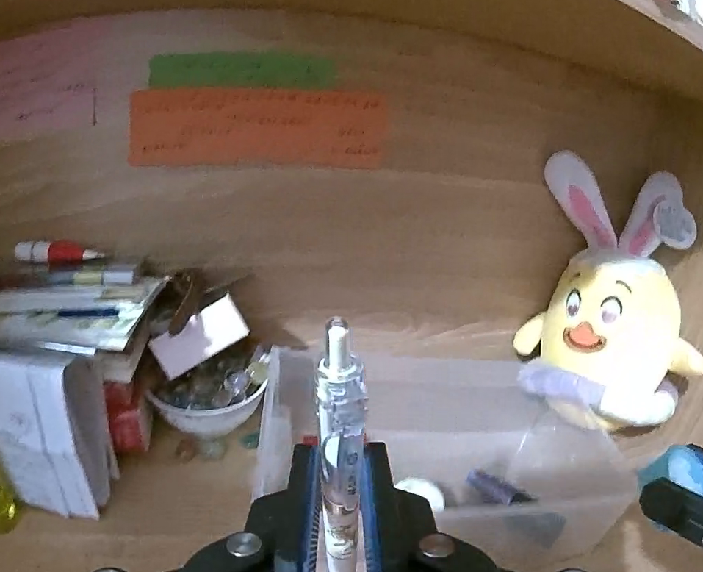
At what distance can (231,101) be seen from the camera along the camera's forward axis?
32.9cm

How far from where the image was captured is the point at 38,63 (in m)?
0.27

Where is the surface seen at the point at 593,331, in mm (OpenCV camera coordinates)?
(223, 36, 372)

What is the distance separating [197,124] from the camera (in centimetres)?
33.0

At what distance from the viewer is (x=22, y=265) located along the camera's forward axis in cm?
31.6

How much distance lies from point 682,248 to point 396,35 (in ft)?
1.11

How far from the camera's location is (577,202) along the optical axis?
0.41m

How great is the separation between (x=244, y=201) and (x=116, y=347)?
172 millimetres

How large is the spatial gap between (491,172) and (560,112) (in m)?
0.10

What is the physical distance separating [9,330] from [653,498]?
364 millimetres

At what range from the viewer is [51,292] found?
26.7cm

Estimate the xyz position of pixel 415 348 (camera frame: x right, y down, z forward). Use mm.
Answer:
(68, 65, 469)

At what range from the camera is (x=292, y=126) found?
0.35 m

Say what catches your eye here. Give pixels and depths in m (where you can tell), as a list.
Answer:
- tape roll [682,468]: 0.152 m
- white click pen [341,398]
- clear plastic bin [563,398]

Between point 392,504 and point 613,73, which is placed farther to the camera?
point 613,73

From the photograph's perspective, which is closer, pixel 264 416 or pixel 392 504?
pixel 392 504

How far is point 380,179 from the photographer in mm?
387

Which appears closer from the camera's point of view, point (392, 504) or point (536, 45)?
point (392, 504)
